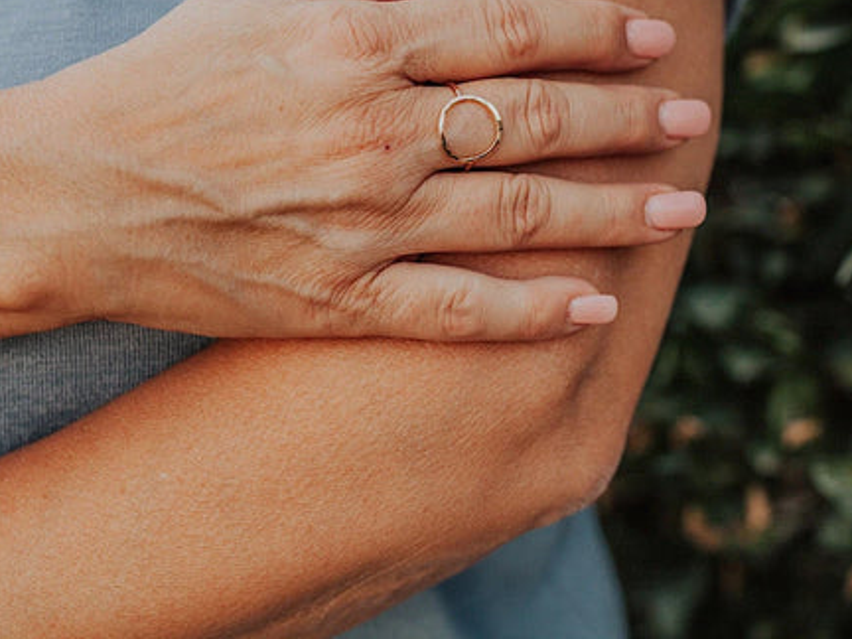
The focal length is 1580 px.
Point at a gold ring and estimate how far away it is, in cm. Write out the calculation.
Position in the image: (484, 107)
Edge pixels: (452, 83), (478, 160)
Size in pixels = √((478 − 452)² + (160 − 83)²) = 81 px
Real size ≈ 2.1 cm
Depth = focal length × real size ÷ size in pixels = 1580 × 2.1 ÷ 81 = 41.0 cm
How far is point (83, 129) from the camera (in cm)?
40.5
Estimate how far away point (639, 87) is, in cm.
42.9
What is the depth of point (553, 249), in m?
0.42
